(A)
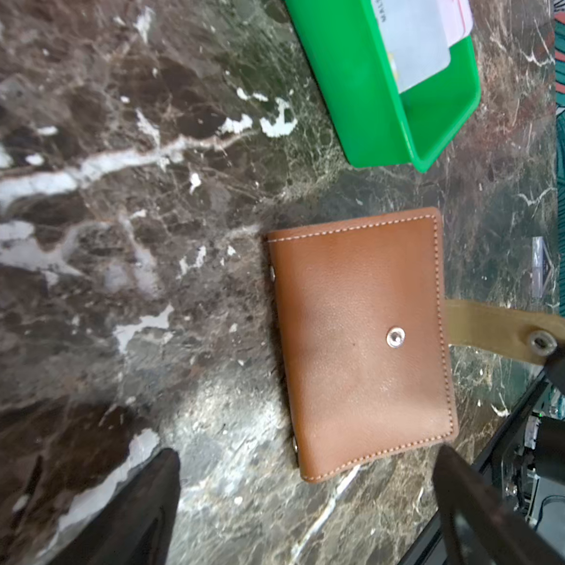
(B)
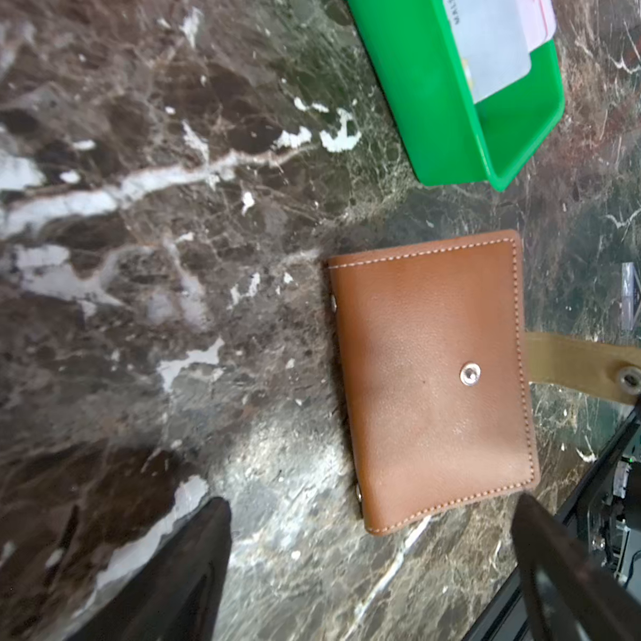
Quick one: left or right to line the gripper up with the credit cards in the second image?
Right.
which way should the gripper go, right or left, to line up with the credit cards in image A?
Right.
